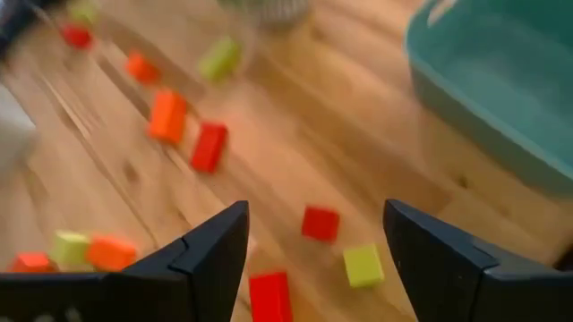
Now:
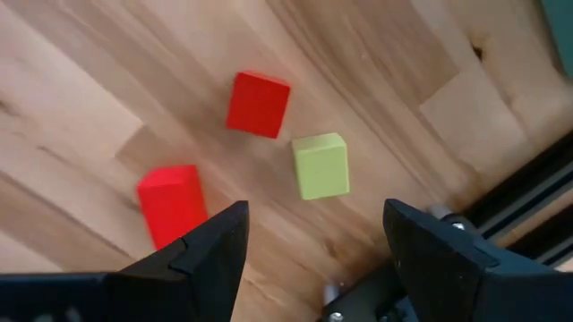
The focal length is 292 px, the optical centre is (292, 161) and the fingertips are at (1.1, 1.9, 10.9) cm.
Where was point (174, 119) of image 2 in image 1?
[276, 243]
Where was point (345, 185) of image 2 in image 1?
[379, 273]
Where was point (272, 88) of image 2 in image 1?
[324, 211]
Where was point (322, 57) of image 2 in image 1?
[357, 199]
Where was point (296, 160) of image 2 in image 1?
[344, 259]
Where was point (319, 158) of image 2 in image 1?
[357, 253]
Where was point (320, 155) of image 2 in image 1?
[358, 250]
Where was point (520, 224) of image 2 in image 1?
out of view
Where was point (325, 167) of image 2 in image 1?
[362, 259]
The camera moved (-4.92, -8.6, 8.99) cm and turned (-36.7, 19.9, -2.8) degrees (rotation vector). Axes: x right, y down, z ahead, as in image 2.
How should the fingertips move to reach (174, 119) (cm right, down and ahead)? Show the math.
In image 1: (276, 243)
Lens distortion: small
With the camera's turn undone = (276, 243) rotated by (36.7, -19.9, 2.8) degrees = (162, 41)
Disparity in y = 41 − 119 = -78 px
Pixels from centre = 41 − 161 = -120 px
Depth = (focal length × move down − pixels from centre × move ahead) ÷ disparity = (292 × (-8.6) − (-120) × 8.99) ÷ (-78) = (-2511.2 − (-1078.8)) ÷ (-78) = -1432.4 ÷ (-78) = 18.4 cm
Right of the camera = (x − centre x) × depth ÷ focal length = (174 − 292) × 18.4 ÷ 292 = -7.4 cm
Down from the camera = (y − centre y) × depth ÷ focal length = (119 − 161) × 18.4 ÷ 292 = -2.6 cm
Offset = (right, down, depth) − fingertips = (-7.4, -2.6, 18.4) − (1.1, 1.9, 10.9) = (-8.5, -4.5, 7.5) cm
Between the fingers? no
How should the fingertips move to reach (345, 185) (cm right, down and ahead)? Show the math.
In image 1: (379, 273)
Lens distortion: small
With the camera's turn undone = (379, 273) rotated by (36.7, -19.9, 2.8) degrees = (270, 78)
Disparity in y = 78 − 185 = -107 px
Pixels from centre = 78 − 161 = -83 px
Depth = (focal length × move down − pixels from centre × move ahead) ÷ disparity = (292 × (-8.6) − (-83) × 8.99) ÷ (-107) = (-2511.2 − (-746.17)) ÷ (-107) = -1765.03 ÷ (-107) = 16.5 cm
Right of the camera = (x − centre x) × depth ÷ focal length = (345 − 292) × 16.5 ÷ 292 = 3.0 cm
Down from the camera = (y − centre y) × depth ÷ focal length = (185 − 161) × 16.5 ÷ 292 = 1.4 cm
Offset = (right, down, depth) − fingertips = (3.0, 1.4, 16.5) − (1.1, 1.9, 10.9) = (1.9, -0.5, 5.6) cm
Between the fingers? no
